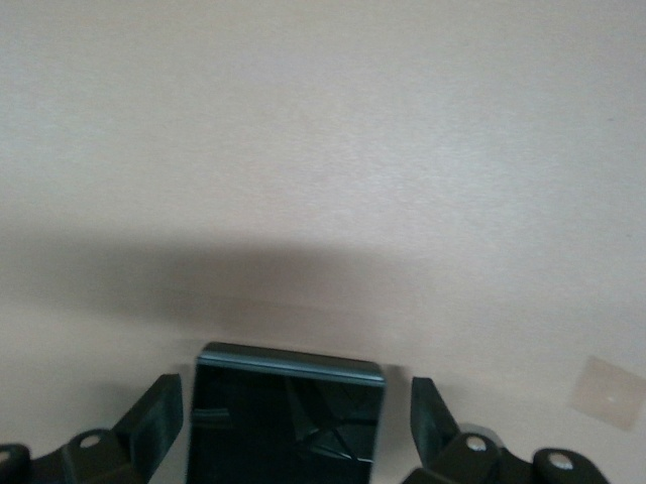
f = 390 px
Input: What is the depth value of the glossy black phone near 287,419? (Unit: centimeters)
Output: From the viewpoint of this photo, the glossy black phone near 287,419 is 14.9 cm away.
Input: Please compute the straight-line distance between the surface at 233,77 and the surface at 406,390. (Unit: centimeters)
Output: The distance separating the surface at 233,77 and the surface at 406,390 is roughly 14.8 cm.
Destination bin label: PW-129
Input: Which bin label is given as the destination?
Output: PW-129
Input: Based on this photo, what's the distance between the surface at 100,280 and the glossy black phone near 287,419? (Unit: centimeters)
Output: Measured in 3D, the distance from the surface at 100,280 to the glossy black phone near 287,419 is 9.5 cm.
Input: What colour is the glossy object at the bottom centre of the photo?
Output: The glossy object is black.
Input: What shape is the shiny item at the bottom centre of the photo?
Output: It is rectangular.
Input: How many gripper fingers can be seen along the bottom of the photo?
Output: There are two gripper fingers.
